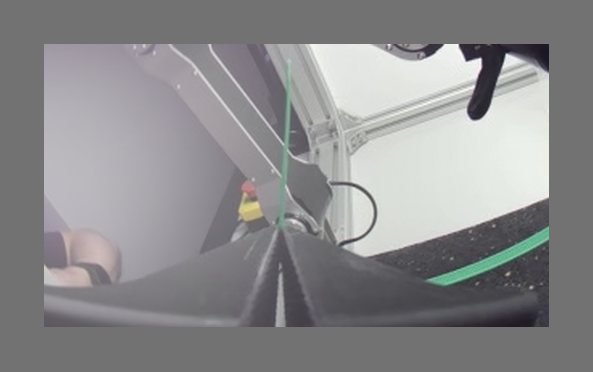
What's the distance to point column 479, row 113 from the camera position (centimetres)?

around 24.2 centimeters

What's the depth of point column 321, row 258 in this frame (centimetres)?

around 7.7 centimeters

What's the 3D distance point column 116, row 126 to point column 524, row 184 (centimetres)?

around 155.9 centimeters

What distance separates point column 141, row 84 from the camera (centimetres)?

around 166.5 centimeters

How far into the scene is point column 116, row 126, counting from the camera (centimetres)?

around 149.4 centimeters

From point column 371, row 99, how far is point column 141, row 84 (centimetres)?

around 134.0 centimeters

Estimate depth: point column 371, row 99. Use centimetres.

around 76.1 centimeters

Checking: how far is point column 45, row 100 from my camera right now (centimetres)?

around 114.5 centimeters

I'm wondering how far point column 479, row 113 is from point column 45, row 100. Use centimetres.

around 145.2 centimeters

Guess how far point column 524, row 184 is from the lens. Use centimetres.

around 46.7 centimeters

